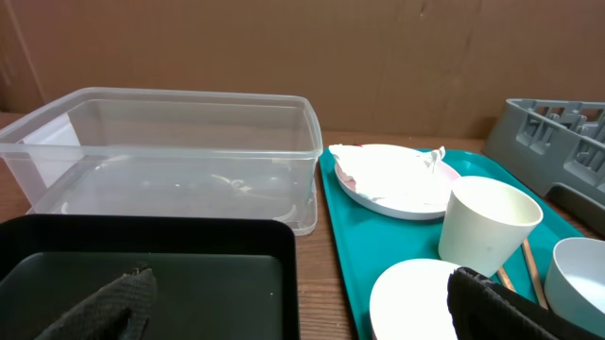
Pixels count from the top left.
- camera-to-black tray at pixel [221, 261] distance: 307 mm
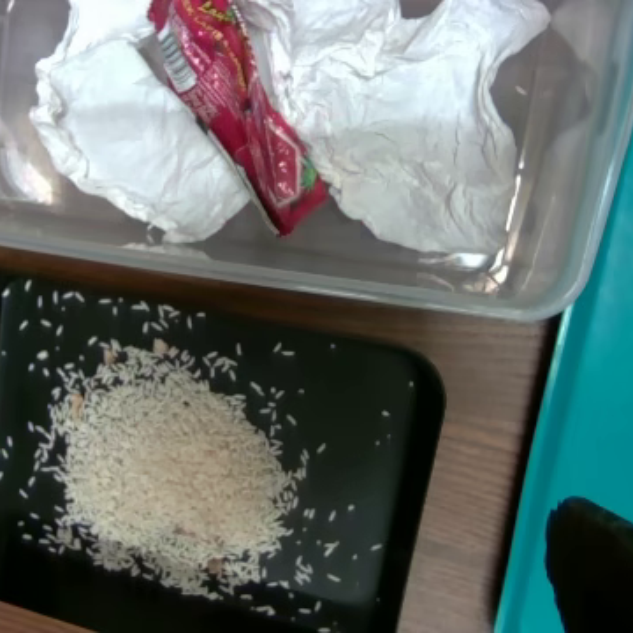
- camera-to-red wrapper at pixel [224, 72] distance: 268 mm
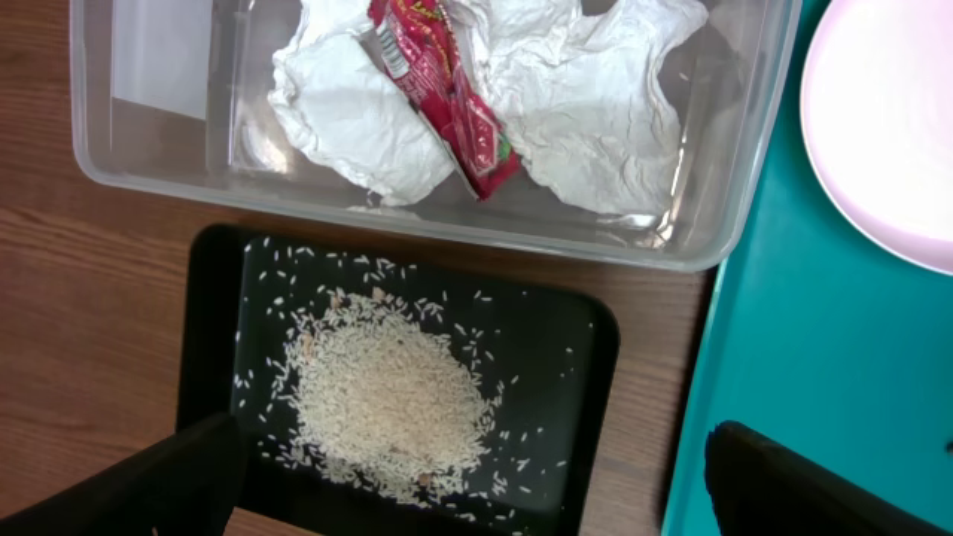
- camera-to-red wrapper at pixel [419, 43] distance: 269 mm
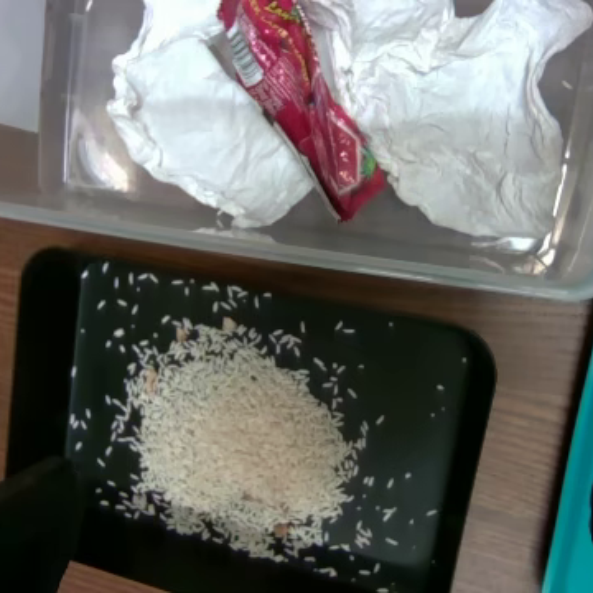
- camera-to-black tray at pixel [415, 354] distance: 303 mm
